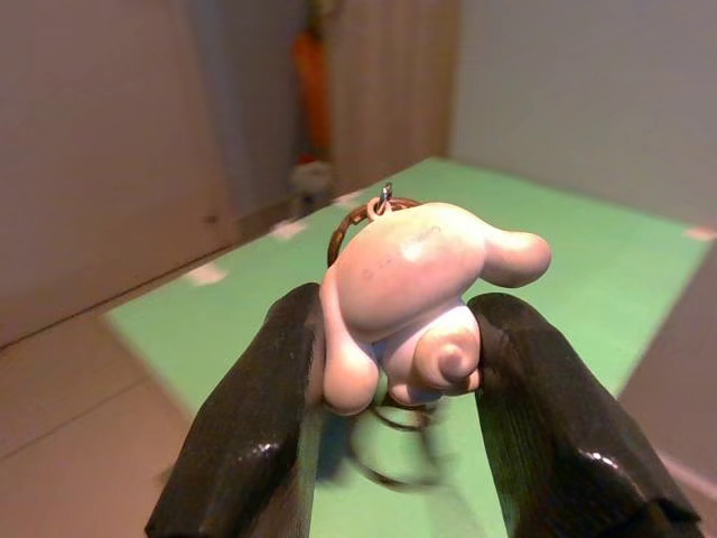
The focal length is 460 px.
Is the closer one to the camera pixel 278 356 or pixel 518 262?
pixel 278 356

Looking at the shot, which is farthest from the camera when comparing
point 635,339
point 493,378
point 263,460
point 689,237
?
point 689,237

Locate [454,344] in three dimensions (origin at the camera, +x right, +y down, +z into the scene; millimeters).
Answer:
(16, 13, 80)

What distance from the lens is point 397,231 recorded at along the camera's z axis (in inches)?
3.39

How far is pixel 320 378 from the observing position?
7.9 centimetres

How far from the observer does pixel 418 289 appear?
8.2 centimetres

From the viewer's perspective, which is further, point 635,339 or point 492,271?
point 635,339

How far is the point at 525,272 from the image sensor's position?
99 millimetres

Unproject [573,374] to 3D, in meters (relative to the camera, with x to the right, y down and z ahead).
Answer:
(0.030, 0.015, 0.064)

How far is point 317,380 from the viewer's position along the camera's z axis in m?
0.076

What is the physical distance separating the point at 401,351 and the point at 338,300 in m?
0.016

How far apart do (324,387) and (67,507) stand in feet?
3.253

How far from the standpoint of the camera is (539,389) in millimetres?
65

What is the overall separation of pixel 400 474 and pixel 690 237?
519 millimetres

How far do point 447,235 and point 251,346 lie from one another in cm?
4.2

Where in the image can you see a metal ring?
[356, 228]

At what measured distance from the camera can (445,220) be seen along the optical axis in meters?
0.100

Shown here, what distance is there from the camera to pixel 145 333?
0.481 metres
